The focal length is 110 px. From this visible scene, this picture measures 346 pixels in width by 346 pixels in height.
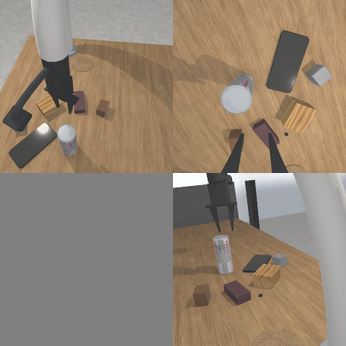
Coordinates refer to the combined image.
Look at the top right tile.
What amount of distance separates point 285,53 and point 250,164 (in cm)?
40.0

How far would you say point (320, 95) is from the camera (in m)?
0.318

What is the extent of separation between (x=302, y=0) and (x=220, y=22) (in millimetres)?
204

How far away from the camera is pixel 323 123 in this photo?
0.344 metres

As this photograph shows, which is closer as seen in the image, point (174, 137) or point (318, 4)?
point (318, 4)

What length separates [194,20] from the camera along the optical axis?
25.9cm

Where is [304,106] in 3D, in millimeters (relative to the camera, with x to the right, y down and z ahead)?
(122, 54, 282)

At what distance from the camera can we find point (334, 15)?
261mm

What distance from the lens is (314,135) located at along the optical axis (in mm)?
357

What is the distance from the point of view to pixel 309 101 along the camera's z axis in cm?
32.2

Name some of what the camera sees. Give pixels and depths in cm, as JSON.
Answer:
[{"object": "block", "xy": [297, 115], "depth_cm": 28.8}, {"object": "phone", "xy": [287, 61], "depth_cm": 28.1}, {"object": "nut", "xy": [286, 135], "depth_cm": 35.2}, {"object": "cube", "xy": [319, 75], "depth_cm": 26.2}, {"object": "can", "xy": [238, 94], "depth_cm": 17.1}]

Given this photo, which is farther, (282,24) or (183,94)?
(183,94)

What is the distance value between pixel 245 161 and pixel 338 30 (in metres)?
0.498

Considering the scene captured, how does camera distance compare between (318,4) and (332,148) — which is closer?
(318,4)

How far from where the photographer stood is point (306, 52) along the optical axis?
0.930 feet

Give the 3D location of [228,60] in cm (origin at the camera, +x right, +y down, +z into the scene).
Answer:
(-8.5, -7.2, 28.6)

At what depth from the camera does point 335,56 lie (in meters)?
0.288

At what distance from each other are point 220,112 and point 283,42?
0.273m
